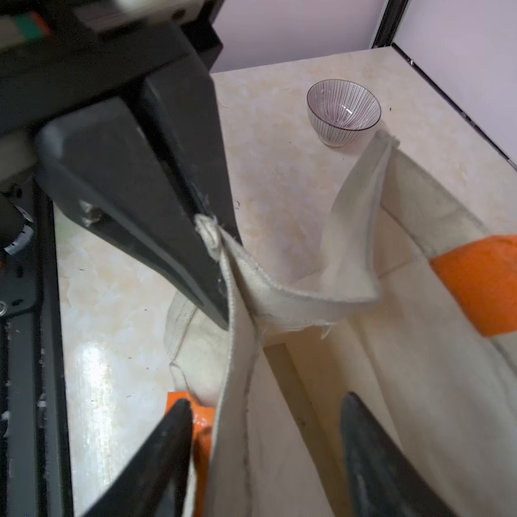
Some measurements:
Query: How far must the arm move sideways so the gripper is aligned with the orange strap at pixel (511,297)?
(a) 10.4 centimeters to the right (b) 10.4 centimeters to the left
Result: (a) 10.4 centimeters to the right
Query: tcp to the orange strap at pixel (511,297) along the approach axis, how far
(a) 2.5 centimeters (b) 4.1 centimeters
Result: (b) 4.1 centimeters
